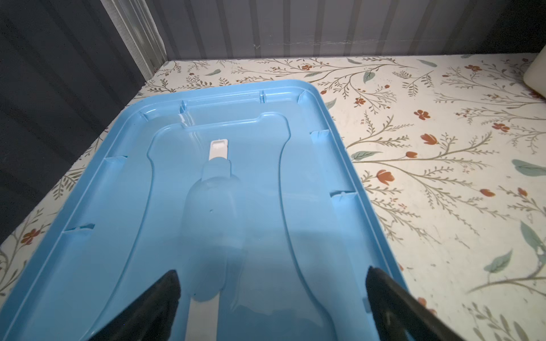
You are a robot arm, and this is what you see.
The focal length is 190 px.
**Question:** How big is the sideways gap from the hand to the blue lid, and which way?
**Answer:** Left by 0.009 metres.

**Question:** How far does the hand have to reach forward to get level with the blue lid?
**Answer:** 0.058 metres.

